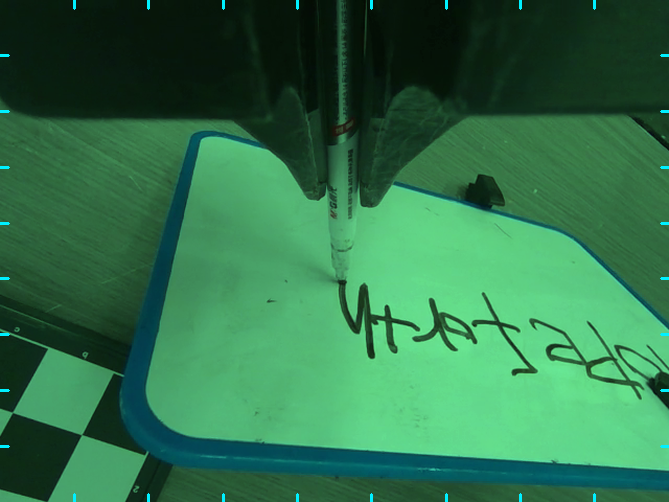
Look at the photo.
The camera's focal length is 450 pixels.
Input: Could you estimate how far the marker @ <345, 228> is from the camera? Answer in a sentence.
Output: The scene depth at the marker @ <345, 228> is 148 mm.
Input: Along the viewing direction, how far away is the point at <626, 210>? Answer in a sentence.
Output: The distance from the camera to the point at <626, 210> is 422 mm.
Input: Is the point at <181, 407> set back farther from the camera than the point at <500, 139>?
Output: No.
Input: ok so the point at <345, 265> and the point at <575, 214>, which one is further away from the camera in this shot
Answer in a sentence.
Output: Between the point at <345, 265> and the point at <575, 214>, the more distant from the lens is the point at <575, 214>.
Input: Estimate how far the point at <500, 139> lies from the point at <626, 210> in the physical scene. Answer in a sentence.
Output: distance from the point at <626, 210> to the point at <500, 139> is roughly 153 mm
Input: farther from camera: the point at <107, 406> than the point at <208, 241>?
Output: Yes.
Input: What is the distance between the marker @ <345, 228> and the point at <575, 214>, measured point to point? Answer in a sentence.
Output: Measured point to point, the marker @ <345, 228> and the point at <575, 214> are 328 mm apart.
